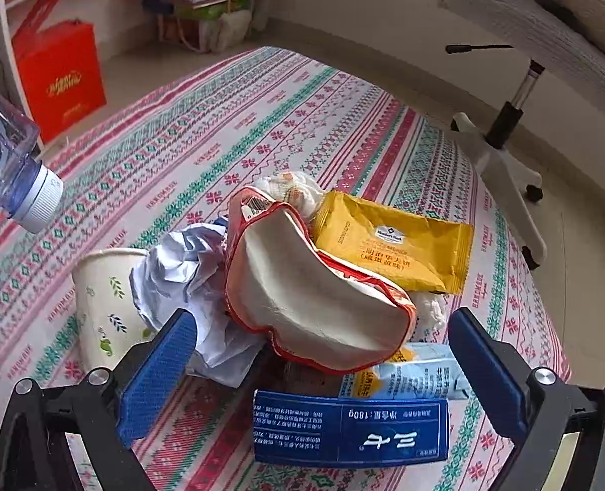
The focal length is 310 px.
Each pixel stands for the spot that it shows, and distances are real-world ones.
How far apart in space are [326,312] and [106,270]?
13.5 cm

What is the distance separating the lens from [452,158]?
37.7 cm

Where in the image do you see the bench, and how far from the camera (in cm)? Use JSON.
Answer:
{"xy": [234, 125], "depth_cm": 34.8}

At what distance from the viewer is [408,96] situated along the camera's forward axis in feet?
3.234

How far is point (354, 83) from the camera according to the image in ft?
1.434

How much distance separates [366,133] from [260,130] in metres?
0.133

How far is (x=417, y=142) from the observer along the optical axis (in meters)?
0.379

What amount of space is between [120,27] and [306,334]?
1.473 meters

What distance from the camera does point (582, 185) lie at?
2.791 ft

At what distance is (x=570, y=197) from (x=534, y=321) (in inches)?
39.30

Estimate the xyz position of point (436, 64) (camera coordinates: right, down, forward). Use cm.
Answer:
(49.6, -67.7, 93.7)

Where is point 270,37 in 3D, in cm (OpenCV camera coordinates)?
(-15.8, -89.9, 112.7)

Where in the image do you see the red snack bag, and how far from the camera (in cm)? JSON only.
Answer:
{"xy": [319, 295], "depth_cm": 14.1}

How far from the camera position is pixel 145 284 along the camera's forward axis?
0.443ft

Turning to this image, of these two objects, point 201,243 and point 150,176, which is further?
point 150,176

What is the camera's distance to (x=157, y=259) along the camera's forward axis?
134mm

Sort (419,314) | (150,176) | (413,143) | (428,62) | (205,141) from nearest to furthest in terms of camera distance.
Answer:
(419,314)
(150,176)
(205,141)
(413,143)
(428,62)

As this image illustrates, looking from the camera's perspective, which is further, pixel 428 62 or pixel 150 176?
pixel 428 62

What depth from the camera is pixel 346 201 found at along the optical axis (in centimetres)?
26.0
